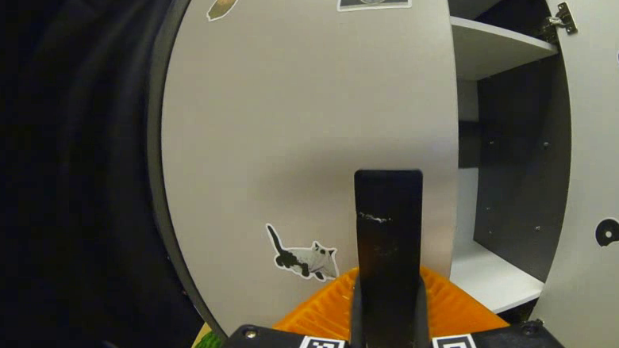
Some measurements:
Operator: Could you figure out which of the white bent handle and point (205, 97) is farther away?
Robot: Not in frame
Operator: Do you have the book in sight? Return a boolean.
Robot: False
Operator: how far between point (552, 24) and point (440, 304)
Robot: 39.7 centimeters
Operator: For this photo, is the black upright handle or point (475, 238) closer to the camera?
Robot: The black upright handle
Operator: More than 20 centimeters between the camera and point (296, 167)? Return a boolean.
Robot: False
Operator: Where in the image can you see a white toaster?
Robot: Not visible
